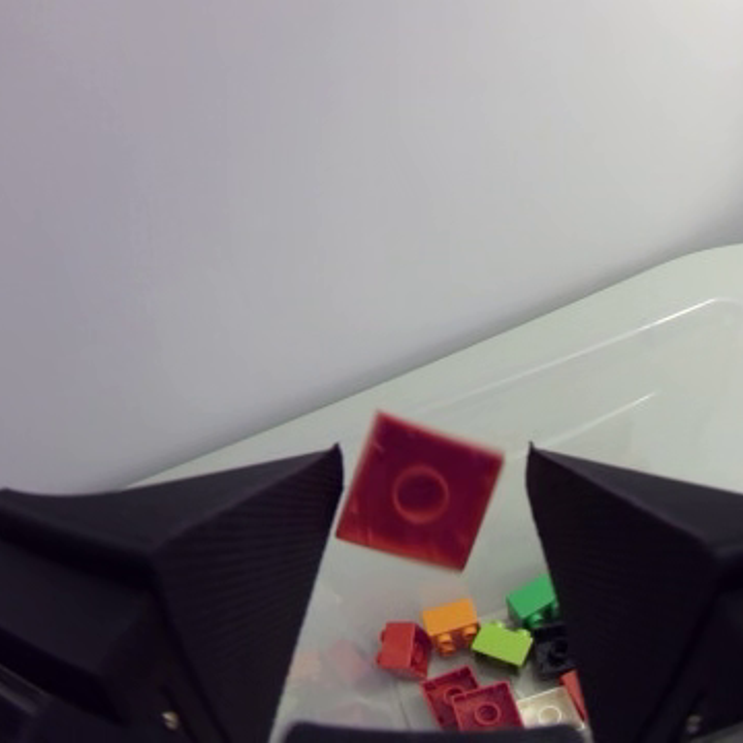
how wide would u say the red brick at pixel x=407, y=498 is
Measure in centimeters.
3.0 cm
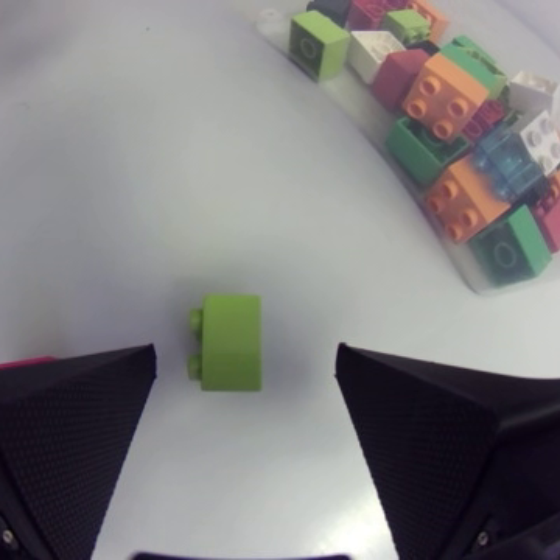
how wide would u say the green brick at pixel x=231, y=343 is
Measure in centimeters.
2.0 cm
